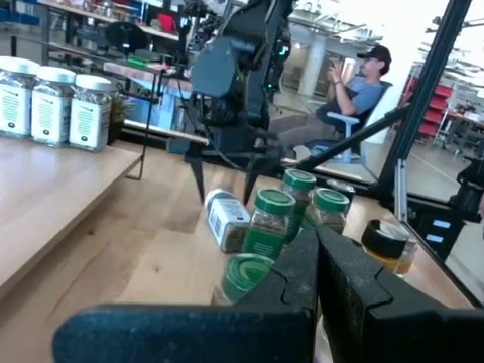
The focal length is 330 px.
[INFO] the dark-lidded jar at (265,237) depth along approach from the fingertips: 21.8 cm
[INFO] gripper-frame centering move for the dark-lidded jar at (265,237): 2.9 cm to the left, then 12.1 cm down
